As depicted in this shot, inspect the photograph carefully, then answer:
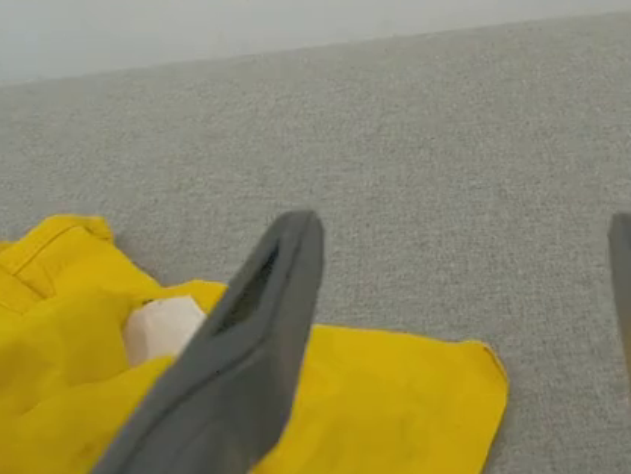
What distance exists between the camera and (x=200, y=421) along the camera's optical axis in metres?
0.082

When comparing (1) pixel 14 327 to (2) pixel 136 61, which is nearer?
(1) pixel 14 327

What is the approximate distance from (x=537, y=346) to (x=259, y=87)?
0.263m

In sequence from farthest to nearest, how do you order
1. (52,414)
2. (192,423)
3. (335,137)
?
(335,137) > (52,414) > (192,423)

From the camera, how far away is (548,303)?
0.281 m

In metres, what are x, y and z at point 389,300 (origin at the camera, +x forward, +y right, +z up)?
(0.300, 0.029, -0.025)

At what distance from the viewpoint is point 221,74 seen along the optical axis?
0.492m

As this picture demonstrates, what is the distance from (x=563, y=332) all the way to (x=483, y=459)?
0.058 m

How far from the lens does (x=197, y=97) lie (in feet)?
1.534

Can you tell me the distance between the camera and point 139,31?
2.222 ft

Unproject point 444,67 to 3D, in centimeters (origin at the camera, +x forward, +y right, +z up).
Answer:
(44.2, 7.6, 10.2)

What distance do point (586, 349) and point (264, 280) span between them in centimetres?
19.8

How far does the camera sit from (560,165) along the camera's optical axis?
339 mm

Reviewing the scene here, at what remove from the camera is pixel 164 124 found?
0.443m

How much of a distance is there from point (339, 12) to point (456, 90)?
0.860 ft

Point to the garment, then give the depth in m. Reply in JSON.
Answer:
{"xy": [369, 445], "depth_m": 0.253}

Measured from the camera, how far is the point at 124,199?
1.271 ft

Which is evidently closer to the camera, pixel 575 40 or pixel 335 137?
pixel 335 137
